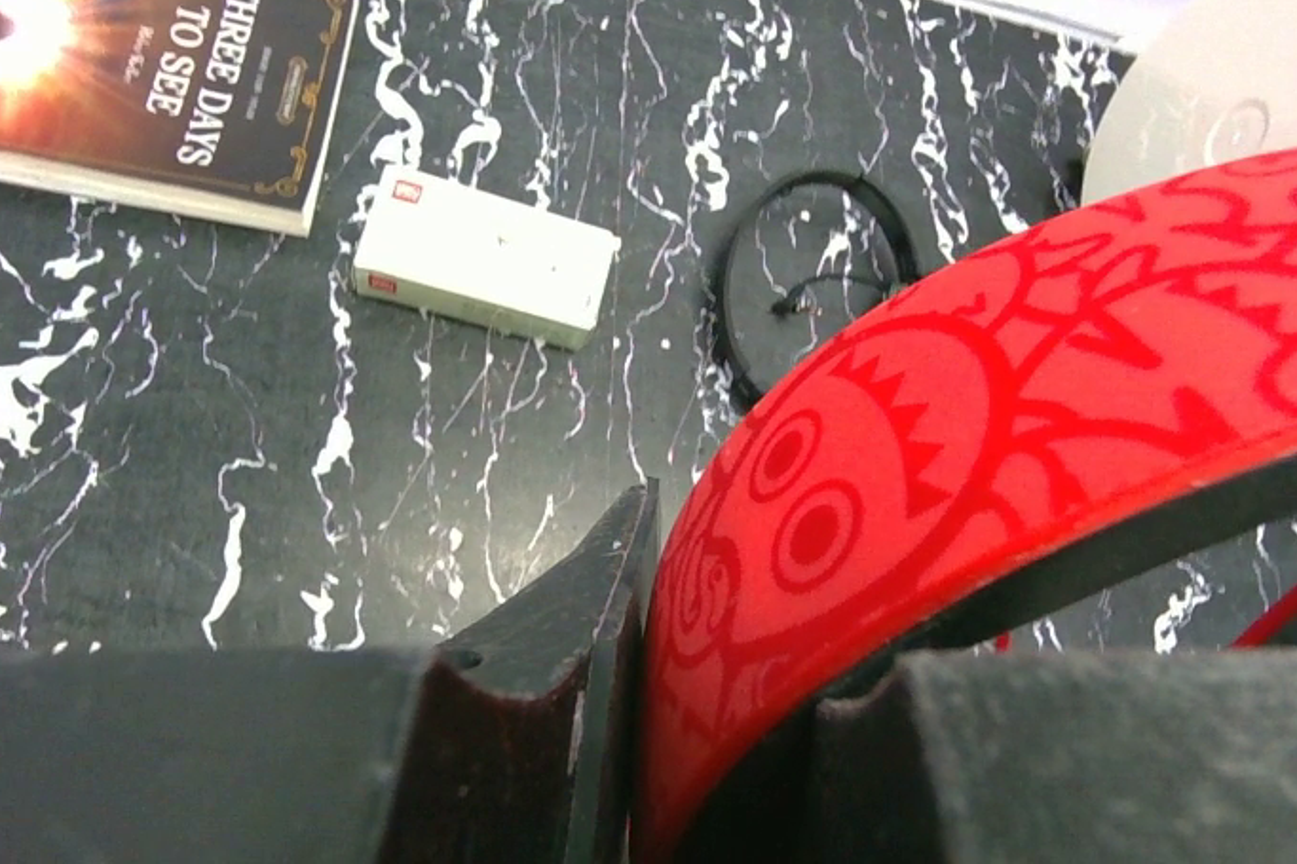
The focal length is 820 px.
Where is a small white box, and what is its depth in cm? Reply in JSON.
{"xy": [487, 276], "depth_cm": 38.0}
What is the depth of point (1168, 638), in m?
0.493
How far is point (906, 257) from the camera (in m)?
0.480
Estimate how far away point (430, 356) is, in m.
0.395
